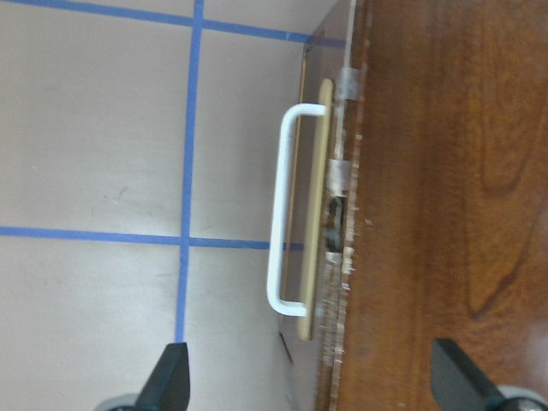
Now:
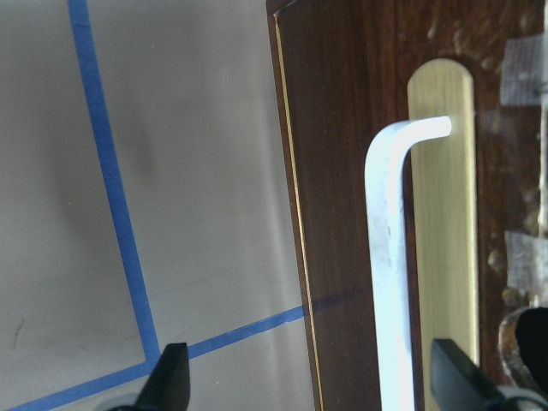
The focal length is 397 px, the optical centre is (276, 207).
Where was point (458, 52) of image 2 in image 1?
[333, 76]
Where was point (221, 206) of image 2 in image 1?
[247, 160]
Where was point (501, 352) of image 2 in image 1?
[323, 225]
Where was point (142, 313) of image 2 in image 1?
[185, 207]
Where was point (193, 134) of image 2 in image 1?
[241, 113]
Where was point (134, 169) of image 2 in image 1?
[203, 124]
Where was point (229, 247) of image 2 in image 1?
[246, 186]
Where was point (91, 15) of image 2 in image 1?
[203, 39]
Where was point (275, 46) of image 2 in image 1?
[303, 72]
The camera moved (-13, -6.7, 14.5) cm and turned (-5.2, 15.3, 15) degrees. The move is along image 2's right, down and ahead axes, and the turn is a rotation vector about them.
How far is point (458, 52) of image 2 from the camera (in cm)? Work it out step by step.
Same point in image 1: (333, 76)
Lens distortion: small
Without the rotation = (333, 76) rotated by (5.2, -15.3, -15) degrees = (185, 37)
Disparity in x = 185 - 458 = -273 px
Pixels from centre = 185 - 276 = -91 px
Depth = (focal length * move right - pixels from centre * move ahead) / disparity = (397 * (-13) - (-91) * 14.5) / (-273) = (-5161 - (-1319.5)) / (-273) = -3841.5 / (-273) = 14.1 cm
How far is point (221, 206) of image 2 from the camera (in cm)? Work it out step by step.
Same point in image 1: (247, 160)
Lens distortion: small
Without the rotation = (247, 160) rotated by (5.2, -15.3, -15) degrees = (118, 144)
Disparity in x = 118 - 221 = -103 px
Pixels from centre = 118 - 276 = -158 px
Depth = (focal length * move right - pixels from centre * move ahead) / disparity = (397 * (-13) - (-158) * 14.5) / (-103) = (-5161 - (-2291)) / (-103) = -2870 / (-103) = 27.9 cm
